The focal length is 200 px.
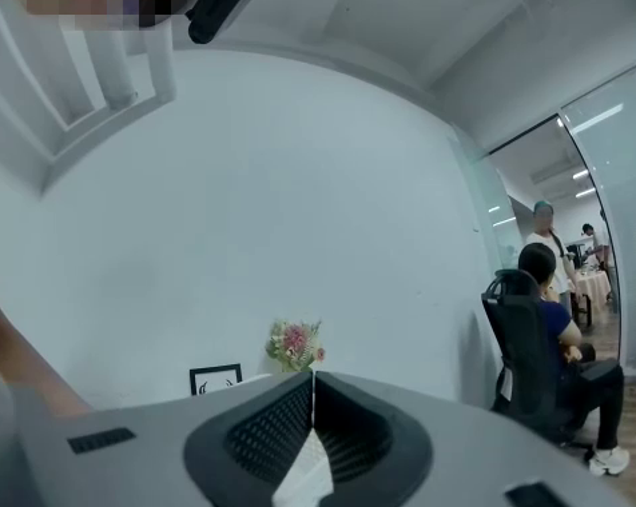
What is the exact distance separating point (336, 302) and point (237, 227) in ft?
1.34

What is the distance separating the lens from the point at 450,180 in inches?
48.88

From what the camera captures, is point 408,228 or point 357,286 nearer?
point 357,286

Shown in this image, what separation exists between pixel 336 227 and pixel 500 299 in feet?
2.76

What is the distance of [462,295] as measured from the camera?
3.237 ft

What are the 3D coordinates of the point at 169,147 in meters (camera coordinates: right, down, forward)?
(-0.520, -0.387, 0.576)

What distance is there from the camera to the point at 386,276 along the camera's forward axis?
788 mm

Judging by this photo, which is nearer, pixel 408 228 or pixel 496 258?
pixel 408 228

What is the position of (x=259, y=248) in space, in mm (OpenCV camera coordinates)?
(-182, -16, 618)

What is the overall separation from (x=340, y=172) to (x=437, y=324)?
831mm

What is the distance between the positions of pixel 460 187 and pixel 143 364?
6.329ft

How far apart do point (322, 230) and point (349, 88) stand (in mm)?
1017

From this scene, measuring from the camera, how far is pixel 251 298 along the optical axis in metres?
0.57

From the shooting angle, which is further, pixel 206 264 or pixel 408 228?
pixel 408 228

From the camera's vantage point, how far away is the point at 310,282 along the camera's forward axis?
656 mm

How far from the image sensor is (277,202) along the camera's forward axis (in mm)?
683

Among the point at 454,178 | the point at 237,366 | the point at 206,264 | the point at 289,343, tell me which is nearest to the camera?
the point at 289,343

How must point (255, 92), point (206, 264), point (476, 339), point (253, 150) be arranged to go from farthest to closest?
point (476, 339)
point (255, 92)
point (253, 150)
point (206, 264)

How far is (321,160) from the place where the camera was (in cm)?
81.0

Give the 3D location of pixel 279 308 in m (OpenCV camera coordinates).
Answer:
(-0.117, 0.169, 0.593)

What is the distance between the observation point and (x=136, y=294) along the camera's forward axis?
17.38 inches

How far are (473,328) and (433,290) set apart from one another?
0.46m

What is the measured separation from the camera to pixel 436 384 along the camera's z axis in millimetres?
767
